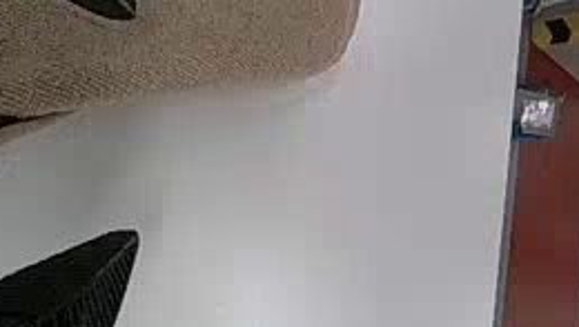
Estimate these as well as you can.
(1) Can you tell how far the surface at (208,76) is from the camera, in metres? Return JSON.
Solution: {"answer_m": 0.248}
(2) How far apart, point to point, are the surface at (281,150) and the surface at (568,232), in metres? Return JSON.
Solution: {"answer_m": 2.553}
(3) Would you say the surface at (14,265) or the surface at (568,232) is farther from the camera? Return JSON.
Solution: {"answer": "surface at (568,232)"}
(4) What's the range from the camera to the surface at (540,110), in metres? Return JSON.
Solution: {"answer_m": 1.943}
